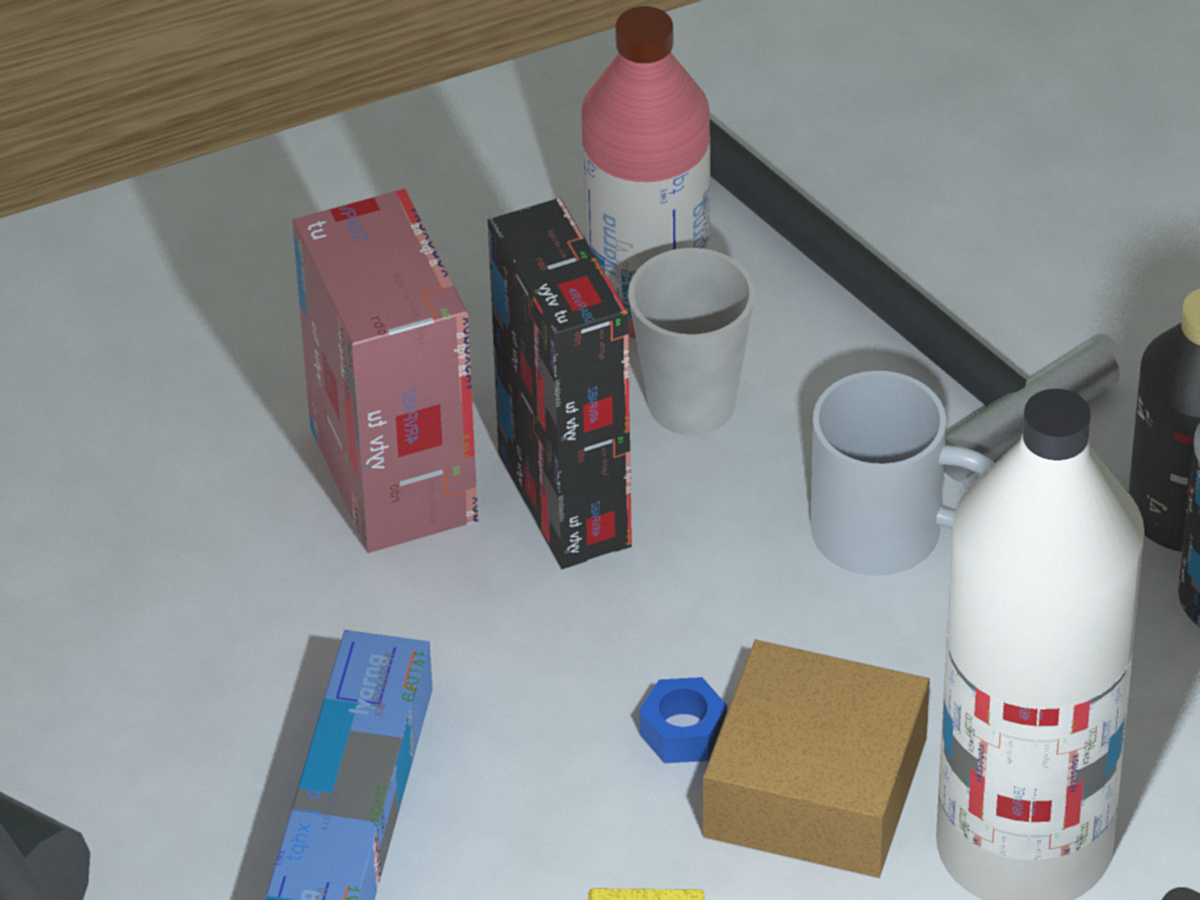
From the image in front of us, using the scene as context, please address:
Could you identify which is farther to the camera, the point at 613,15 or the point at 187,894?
the point at 613,15

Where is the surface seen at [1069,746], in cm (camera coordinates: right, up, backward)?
(22.2, -14.0, -234.0)

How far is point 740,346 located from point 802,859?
0.987 ft

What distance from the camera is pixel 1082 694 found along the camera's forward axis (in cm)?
231.5

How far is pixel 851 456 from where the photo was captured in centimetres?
260.4

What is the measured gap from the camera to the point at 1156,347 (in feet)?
8.30

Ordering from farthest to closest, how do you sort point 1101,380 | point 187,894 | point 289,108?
point 289,108 → point 1101,380 → point 187,894

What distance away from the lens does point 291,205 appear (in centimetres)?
277.1

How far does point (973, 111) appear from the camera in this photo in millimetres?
2814

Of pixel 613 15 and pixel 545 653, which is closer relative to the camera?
pixel 545 653

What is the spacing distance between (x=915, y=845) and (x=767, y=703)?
0.334 feet

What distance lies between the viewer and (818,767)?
243.1cm

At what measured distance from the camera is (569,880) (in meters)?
2.45

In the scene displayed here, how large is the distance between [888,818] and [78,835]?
424 mm

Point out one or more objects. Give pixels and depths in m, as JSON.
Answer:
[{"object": "box", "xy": [561, 382], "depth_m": 2.481}]

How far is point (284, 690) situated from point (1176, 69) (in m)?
0.67

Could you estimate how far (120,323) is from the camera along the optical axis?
2712mm

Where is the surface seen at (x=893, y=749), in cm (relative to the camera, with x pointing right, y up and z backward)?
(14.4, -14.7, -243.8)
